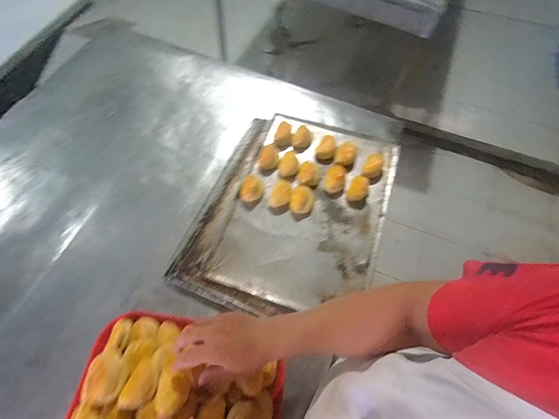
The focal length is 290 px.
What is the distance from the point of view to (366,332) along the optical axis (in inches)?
16.15

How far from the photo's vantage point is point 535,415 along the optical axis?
6.91 inches

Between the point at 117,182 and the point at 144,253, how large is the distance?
0.623 ft

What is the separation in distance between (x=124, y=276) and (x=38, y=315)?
0.559 feet

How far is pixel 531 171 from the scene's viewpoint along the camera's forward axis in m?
1.724

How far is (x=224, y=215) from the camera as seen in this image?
2.116 ft

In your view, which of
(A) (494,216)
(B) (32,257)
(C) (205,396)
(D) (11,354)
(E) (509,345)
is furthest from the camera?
(A) (494,216)

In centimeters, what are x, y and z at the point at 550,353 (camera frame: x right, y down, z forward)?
(18.0, 9.6, 19.4)

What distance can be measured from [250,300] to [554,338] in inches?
17.85

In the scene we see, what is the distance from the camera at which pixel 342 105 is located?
2.664 feet

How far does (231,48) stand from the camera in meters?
2.410

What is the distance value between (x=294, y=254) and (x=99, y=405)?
0.399 metres

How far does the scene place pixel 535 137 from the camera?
1.774 metres

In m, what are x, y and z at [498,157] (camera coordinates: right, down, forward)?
(1.315, -0.312, 1.744)

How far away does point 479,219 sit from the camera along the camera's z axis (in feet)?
5.389

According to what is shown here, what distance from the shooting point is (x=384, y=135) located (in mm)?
787

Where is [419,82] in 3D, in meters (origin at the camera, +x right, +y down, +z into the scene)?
(0.906, -0.821, 1.875)

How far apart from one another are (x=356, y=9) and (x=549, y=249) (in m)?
1.587

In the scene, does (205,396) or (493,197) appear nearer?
(205,396)

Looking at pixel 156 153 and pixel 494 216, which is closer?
pixel 156 153

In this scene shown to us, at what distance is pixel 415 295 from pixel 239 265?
0.332 m

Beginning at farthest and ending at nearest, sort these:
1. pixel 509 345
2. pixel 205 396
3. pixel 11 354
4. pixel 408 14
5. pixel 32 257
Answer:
1. pixel 408 14
2. pixel 32 257
3. pixel 11 354
4. pixel 205 396
5. pixel 509 345

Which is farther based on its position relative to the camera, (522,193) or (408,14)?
(522,193)
